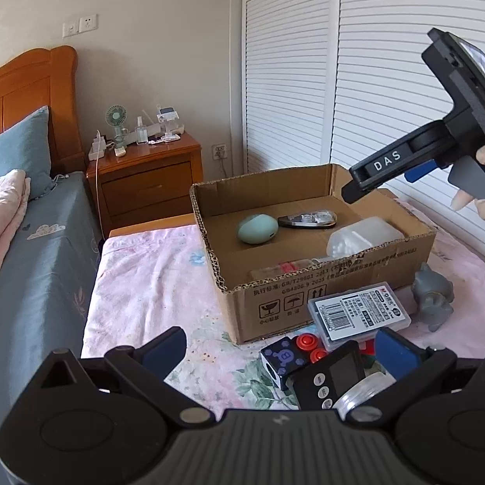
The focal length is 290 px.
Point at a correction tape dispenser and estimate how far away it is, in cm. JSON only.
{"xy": [308, 220], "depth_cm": 42.1}
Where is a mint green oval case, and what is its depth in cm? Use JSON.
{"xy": [256, 229], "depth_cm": 38.1}
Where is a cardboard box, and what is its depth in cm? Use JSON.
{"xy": [321, 291], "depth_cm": 27.6}
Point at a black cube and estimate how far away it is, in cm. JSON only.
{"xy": [284, 359], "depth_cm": 23.6}
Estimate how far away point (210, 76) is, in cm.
124.8
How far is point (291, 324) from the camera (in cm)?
28.9
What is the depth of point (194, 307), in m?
0.319
